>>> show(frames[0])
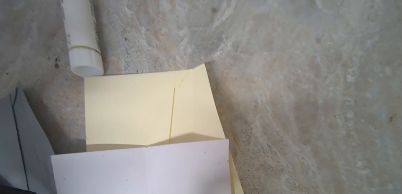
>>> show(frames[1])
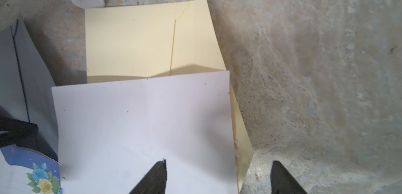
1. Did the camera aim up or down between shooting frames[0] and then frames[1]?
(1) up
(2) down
(2) down
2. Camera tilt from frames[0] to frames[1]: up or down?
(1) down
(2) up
(1) down
